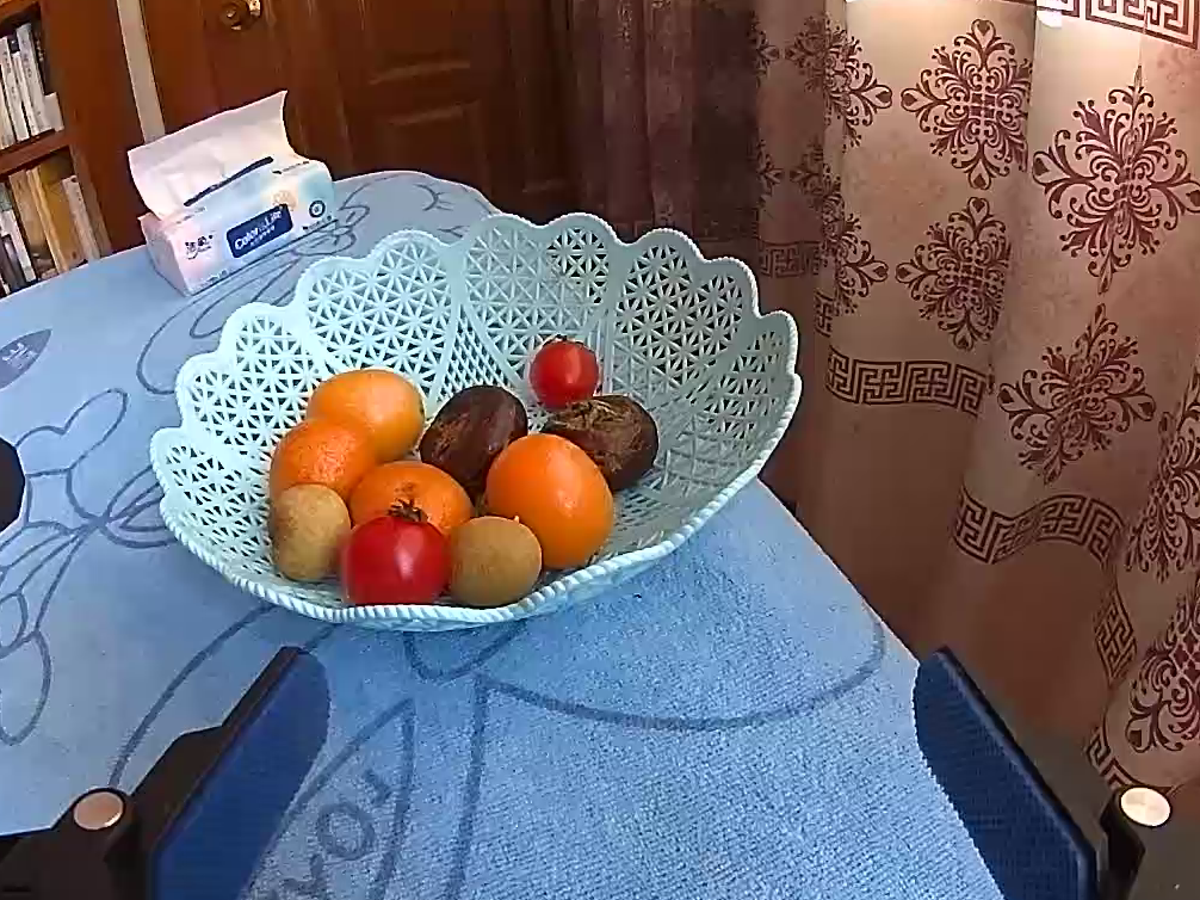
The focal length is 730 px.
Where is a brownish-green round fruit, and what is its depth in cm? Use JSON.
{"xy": [493, 553], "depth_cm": 19.2}
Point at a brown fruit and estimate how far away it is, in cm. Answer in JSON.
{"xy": [612, 429], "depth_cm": 24.5}
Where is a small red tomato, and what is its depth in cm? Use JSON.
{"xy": [394, 559], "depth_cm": 17.9}
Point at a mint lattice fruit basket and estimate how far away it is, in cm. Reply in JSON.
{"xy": [672, 321], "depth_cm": 28.9}
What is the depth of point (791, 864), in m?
0.144
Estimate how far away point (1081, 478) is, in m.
0.487
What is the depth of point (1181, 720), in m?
0.271
